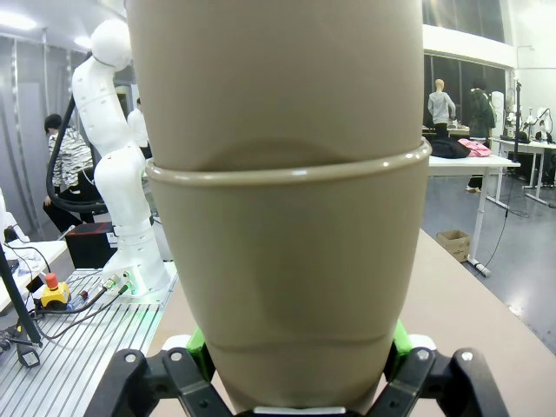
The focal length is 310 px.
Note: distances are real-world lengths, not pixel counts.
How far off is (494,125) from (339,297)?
4.99m

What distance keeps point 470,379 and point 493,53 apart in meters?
6.68

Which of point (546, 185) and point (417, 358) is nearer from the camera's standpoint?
point (417, 358)

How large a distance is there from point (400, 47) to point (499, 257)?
295.2 centimetres

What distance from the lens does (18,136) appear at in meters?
2.66

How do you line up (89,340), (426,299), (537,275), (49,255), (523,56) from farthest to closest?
(523,56) > (537,275) > (49,255) > (89,340) > (426,299)

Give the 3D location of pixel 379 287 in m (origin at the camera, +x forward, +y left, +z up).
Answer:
(0.075, -0.026, -0.017)

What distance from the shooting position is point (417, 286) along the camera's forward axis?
539 millimetres

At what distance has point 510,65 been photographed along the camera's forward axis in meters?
4.21

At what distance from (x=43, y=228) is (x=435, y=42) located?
715.6cm

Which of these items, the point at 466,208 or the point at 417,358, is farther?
the point at 466,208

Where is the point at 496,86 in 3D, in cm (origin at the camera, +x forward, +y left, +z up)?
(468.7, -428.9, 260.5)

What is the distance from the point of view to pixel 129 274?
77.1 cm

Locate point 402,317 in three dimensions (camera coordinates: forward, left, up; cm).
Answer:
(46.2, -20.1, -15.9)

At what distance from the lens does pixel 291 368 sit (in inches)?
3.32

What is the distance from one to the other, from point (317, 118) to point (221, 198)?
0.98 inches

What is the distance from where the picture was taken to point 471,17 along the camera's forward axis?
413.3 cm

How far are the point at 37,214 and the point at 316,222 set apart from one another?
14.054 ft

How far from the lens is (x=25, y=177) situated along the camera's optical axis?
9.344ft

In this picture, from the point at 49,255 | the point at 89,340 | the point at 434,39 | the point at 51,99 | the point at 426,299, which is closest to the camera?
the point at 426,299

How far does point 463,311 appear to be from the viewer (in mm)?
451

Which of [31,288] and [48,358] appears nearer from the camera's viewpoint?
[48,358]

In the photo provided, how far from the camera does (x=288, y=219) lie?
2.47 inches
